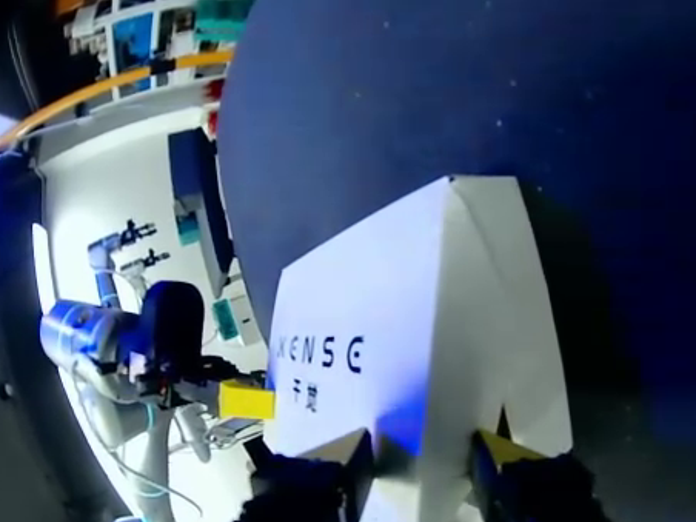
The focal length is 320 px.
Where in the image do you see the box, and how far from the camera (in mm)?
[411, 331], 98 mm

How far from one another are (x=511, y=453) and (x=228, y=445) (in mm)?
1949

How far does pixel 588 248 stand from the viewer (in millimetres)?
98

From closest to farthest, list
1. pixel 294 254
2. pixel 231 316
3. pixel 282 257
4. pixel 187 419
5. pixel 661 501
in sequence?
pixel 661 501 < pixel 294 254 < pixel 282 257 < pixel 187 419 < pixel 231 316

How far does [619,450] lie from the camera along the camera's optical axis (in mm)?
89

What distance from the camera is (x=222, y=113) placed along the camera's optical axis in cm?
65.4

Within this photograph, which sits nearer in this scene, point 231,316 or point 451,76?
point 451,76

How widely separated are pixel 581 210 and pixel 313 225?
251 mm

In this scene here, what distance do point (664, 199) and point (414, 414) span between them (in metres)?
0.112

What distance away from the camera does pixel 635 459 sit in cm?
8.1

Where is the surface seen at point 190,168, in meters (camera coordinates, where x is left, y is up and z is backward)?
(0.697, 0.413, -1.247)

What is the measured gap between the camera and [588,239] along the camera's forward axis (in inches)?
3.85

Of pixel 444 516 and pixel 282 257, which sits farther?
pixel 282 257

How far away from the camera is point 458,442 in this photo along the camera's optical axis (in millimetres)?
85

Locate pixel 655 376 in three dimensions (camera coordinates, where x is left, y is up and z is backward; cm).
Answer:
(-11.7, -4.1, -7.6)

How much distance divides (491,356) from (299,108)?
0.933ft

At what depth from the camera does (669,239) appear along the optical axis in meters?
0.068

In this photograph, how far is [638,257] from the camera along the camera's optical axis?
0.080 m
